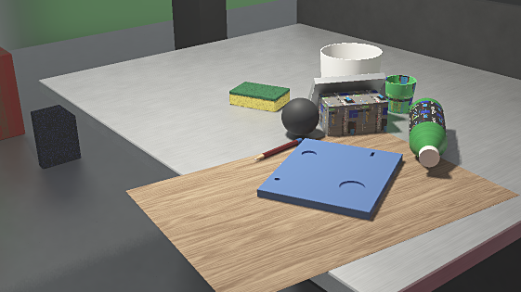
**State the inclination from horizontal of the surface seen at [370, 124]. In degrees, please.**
Roughly 90°.

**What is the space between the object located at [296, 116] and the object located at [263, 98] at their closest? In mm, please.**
Roughly 83 mm.

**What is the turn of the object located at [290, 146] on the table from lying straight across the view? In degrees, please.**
Roughly 43°.

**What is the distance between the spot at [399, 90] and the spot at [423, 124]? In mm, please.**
Roughly 187 mm.

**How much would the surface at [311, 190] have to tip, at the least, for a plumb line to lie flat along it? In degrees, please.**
Roughly 90°.

